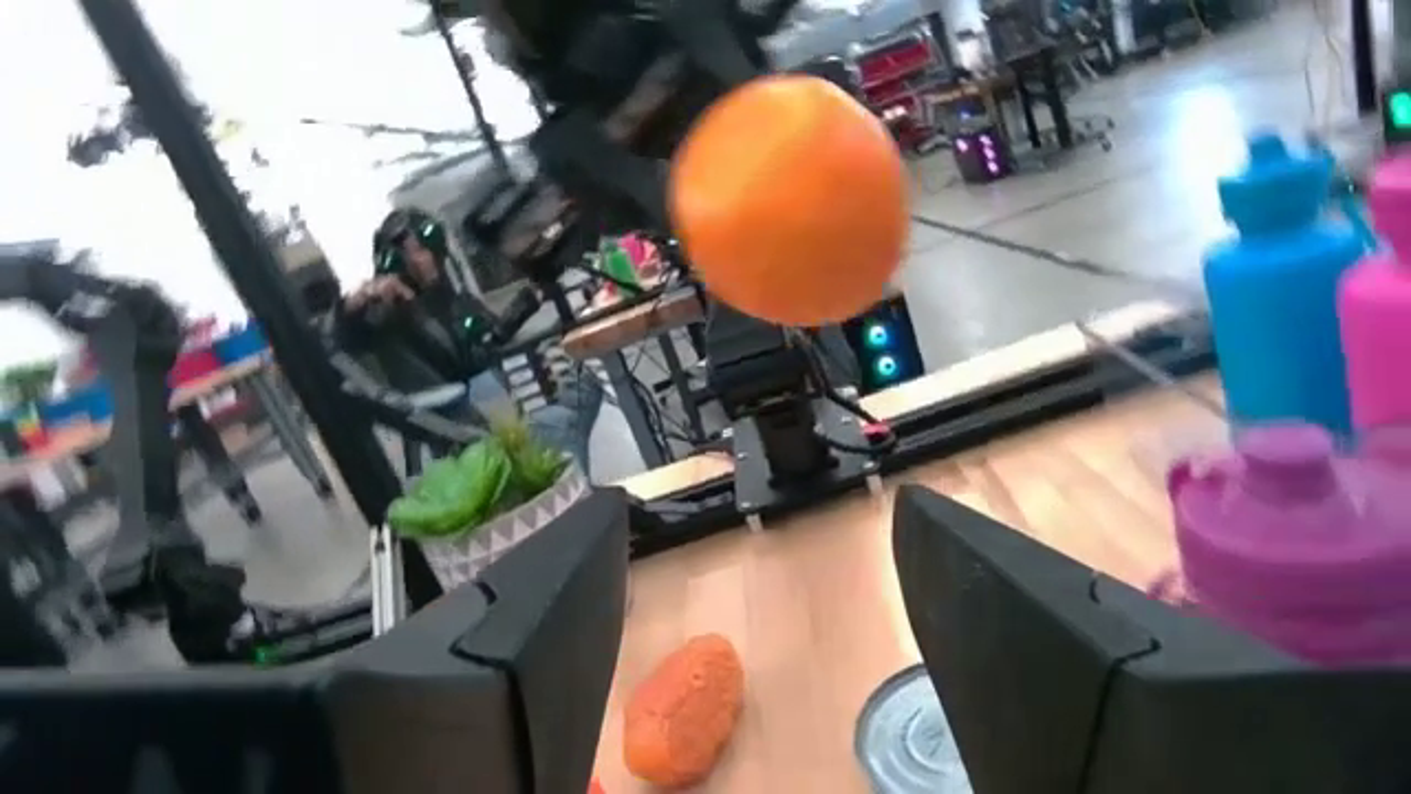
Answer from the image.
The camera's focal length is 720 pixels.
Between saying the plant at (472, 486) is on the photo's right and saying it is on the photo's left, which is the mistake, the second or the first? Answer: The first.
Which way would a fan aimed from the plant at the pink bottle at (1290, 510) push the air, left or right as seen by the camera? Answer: Right.
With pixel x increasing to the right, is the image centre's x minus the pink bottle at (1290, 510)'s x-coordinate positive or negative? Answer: Negative.
